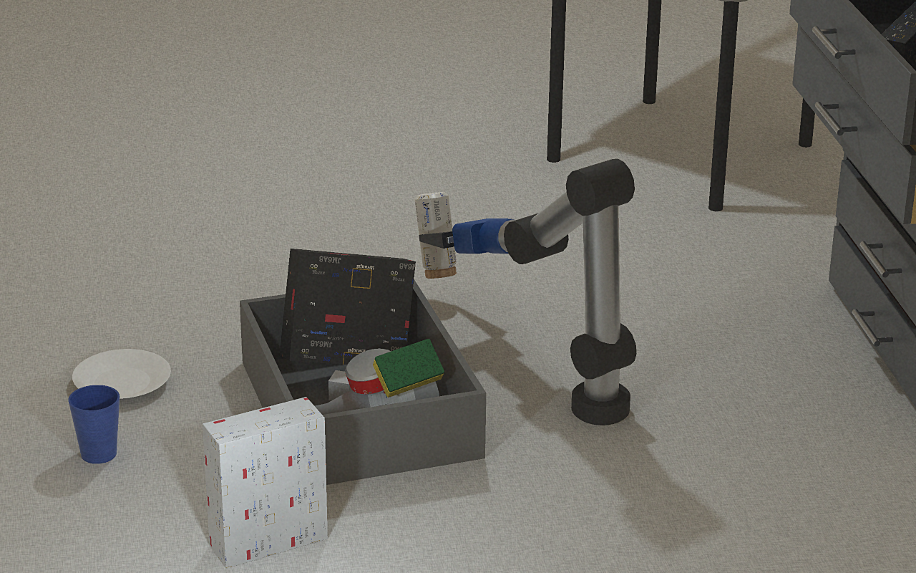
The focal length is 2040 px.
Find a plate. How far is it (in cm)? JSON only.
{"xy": [124, 372], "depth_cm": 341.3}
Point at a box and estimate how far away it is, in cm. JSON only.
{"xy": [265, 481], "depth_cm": 290.2}
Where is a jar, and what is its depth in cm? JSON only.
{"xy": [433, 223], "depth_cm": 356.5}
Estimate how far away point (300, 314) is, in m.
3.318
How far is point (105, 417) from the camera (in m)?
3.129
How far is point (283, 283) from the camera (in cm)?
370.4
